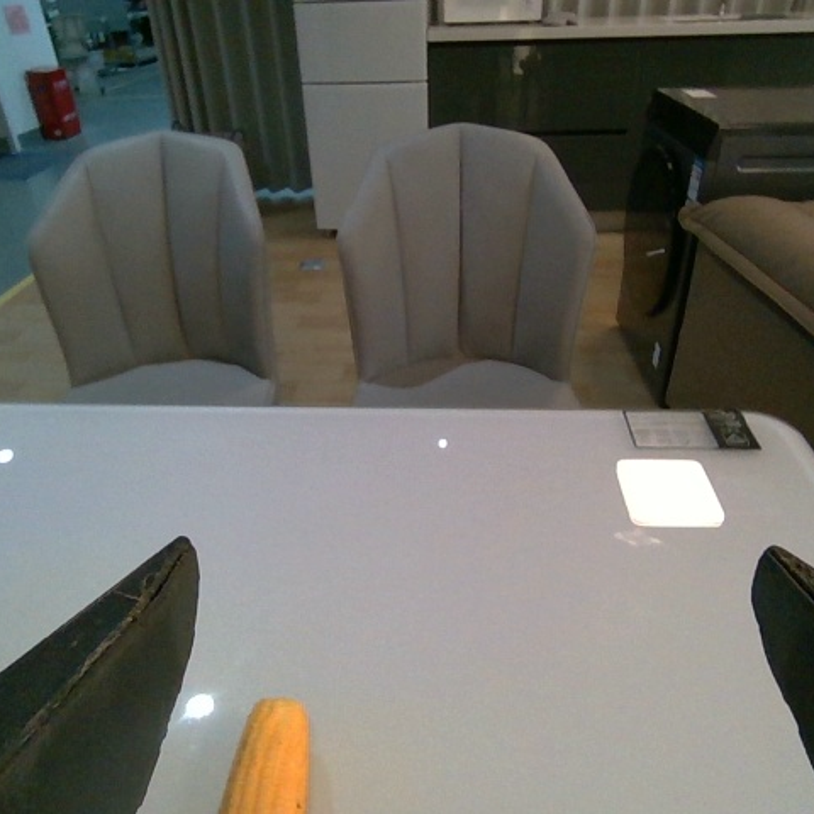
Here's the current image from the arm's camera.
Reaching the corn cob means the fingers travel 9.2 cm to the left, 28.3 cm down and 15.1 cm forward.
